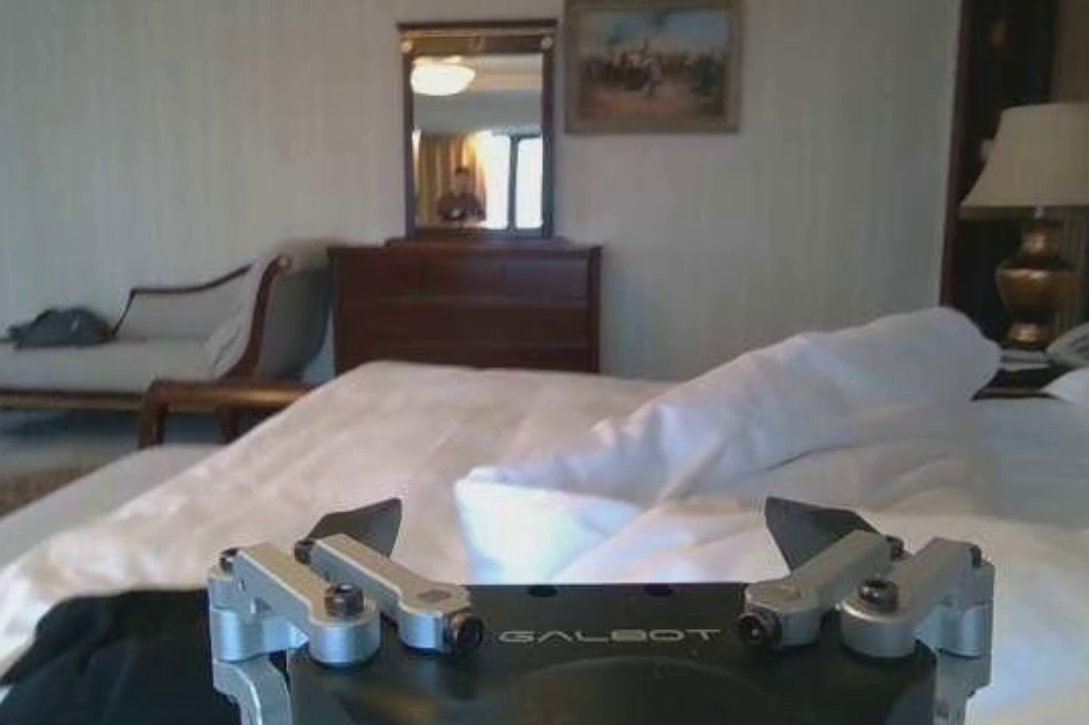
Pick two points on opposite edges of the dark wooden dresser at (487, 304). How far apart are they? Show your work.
Physical size ≈ 106.7 cm
Edges: (336, 306), (598, 304)
Size in the image = √((598 - 336)² + (306 - 304)²) = 262 px
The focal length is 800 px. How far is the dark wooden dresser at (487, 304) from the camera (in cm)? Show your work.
Depth = focal length × physical size / size in the image = 800 × 106.7 / 262 = 325.8 cm
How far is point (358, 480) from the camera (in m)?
1.100
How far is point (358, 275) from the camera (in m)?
3.253
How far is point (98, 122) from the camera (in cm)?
367.8
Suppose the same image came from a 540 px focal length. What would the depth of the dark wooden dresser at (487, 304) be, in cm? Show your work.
Depth = focal length × physical size / size in the image = 540 × 106.7 / 262 = 219.9 cm
